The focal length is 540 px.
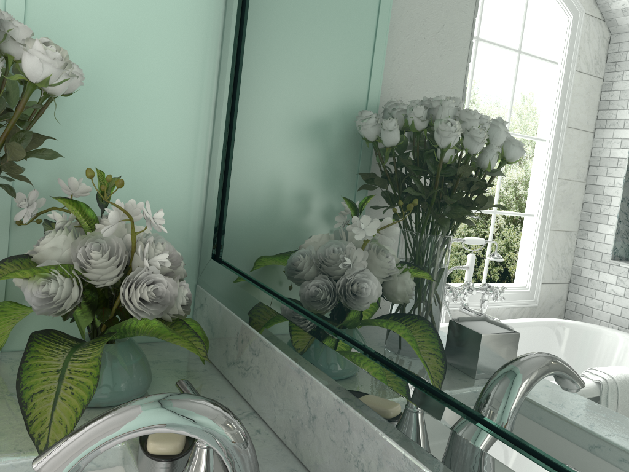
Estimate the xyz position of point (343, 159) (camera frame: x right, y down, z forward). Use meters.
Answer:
(0.04, -0.08, 0.78)

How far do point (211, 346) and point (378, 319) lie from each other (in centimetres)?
56

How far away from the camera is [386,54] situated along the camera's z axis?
702 mm

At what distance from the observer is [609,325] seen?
1.41 ft

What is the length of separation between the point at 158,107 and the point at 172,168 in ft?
0.43

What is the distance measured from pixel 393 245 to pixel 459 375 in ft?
0.57

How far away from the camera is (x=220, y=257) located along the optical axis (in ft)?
3.82

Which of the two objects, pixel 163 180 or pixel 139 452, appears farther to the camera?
pixel 163 180

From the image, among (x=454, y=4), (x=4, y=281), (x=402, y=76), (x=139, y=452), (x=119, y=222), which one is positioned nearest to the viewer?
(x=454, y=4)

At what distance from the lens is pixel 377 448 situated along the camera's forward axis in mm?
649

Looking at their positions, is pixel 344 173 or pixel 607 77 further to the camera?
pixel 344 173

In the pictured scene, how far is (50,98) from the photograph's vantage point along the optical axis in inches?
36.8

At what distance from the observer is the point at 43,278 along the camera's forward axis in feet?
2.70

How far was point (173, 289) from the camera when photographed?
0.89 meters

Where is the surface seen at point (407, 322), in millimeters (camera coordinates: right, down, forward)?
(109, 129, 637)

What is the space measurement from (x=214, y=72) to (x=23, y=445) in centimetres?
80

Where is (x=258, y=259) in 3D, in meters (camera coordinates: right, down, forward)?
(-0.10, 0.09, 1.00)

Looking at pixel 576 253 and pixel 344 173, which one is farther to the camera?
pixel 344 173

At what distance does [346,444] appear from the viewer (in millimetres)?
704

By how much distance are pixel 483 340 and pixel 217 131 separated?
806 mm

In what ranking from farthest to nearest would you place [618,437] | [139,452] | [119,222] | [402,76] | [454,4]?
[119,222] → [139,452] → [402,76] → [454,4] → [618,437]

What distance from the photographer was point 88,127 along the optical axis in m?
1.09

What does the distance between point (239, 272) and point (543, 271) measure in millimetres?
687
